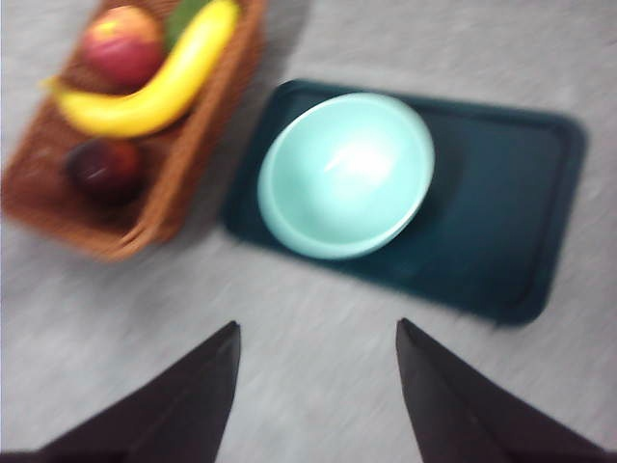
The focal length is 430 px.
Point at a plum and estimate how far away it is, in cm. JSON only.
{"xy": [106, 168], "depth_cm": 37.4}
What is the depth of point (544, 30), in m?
0.361
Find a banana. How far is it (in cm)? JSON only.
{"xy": [158, 81], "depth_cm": 40.0}
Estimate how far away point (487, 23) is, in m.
0.379
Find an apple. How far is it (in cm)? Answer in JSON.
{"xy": [122, 43], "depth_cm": 40.6}
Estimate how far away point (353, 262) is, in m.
0.341
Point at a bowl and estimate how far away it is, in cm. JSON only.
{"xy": [347, 174], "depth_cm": 35.9}
